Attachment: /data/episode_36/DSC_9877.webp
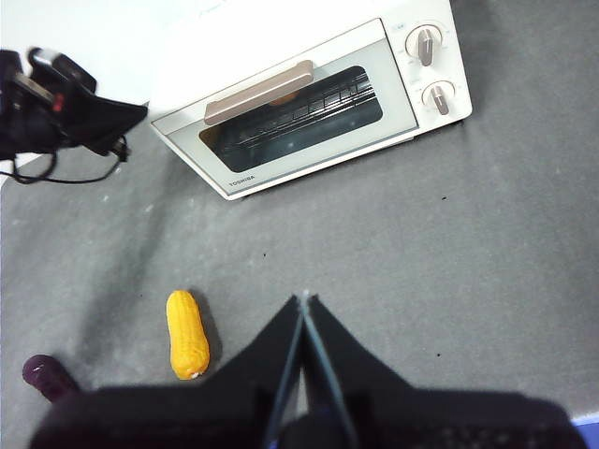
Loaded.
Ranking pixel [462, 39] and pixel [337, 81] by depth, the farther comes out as pixel [462, 39].
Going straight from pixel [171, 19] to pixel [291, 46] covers 18.9 in.
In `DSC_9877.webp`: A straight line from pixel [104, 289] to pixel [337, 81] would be 19.6 in long.
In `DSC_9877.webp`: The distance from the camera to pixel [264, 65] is 17.7 in.
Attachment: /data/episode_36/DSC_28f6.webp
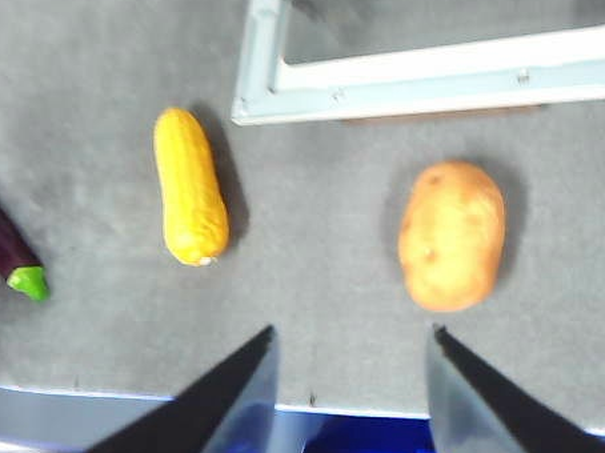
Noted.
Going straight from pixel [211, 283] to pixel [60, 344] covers 6.2 in.
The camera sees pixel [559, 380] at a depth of 13.5 in.
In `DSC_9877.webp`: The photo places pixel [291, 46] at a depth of 17.4 in.
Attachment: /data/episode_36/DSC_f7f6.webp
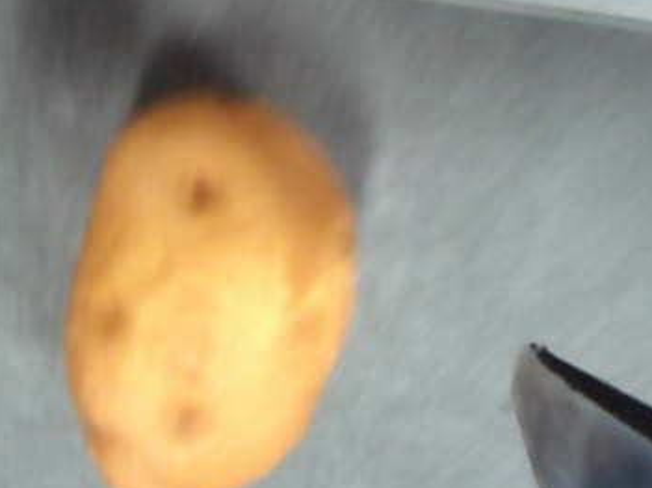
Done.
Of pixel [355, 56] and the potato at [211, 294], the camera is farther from pixel [355, 56].
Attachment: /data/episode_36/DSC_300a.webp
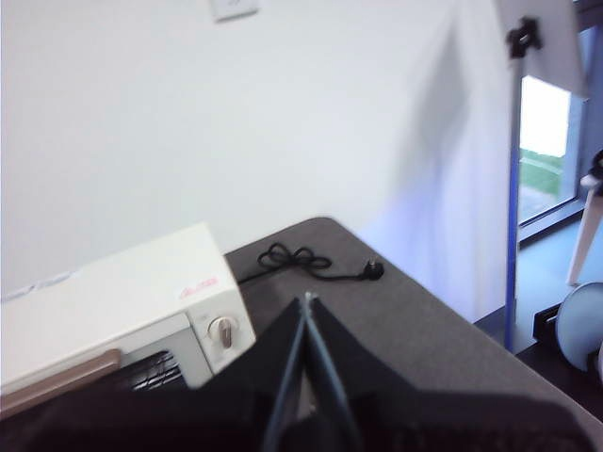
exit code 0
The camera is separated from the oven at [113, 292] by 21.4 in.
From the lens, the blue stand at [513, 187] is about 36.6 in away.
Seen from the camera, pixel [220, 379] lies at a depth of 3.3 in.
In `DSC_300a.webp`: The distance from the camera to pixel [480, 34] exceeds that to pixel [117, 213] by 8.0 in.
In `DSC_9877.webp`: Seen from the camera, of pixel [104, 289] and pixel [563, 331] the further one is pixel [104, 289].
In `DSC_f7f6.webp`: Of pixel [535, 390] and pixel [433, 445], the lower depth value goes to pixel [535, 390].
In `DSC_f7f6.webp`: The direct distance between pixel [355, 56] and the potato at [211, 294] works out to 3.1 in.
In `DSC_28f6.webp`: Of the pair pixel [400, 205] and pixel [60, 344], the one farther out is pixel [60, 344].
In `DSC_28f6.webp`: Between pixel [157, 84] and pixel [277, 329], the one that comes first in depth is pixel [277, 329].
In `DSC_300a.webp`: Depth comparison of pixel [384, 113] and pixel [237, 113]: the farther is pixel [384, 113].
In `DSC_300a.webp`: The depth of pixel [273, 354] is 3.6 in.
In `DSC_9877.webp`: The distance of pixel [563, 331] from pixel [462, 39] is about 17.5 in.
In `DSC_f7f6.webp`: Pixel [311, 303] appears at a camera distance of 6.7 in.
